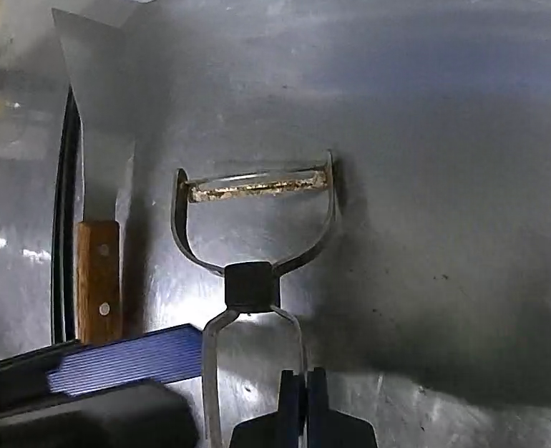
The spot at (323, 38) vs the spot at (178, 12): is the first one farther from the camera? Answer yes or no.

No

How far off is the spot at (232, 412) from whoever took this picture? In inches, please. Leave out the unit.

7.2

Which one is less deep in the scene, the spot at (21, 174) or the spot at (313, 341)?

spot at (313, 341)

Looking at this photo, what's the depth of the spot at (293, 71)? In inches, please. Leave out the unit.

7.1

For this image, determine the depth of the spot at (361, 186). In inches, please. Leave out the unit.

6.3

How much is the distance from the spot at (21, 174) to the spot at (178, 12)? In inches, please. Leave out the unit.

10.1

